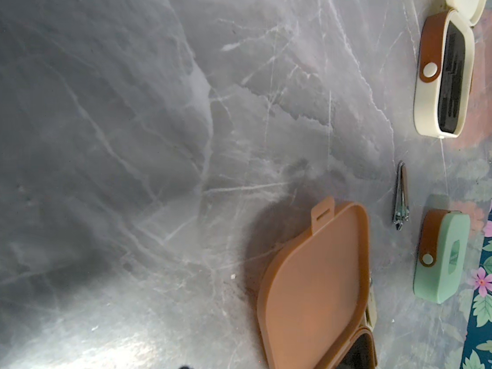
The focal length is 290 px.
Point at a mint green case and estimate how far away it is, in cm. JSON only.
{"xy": [439, 279], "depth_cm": 34.7}
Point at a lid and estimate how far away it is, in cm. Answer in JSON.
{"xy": [313, 290], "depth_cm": 18.8}
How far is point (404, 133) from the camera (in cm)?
28.3
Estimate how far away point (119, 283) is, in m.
0.118
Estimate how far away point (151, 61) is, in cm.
11.4
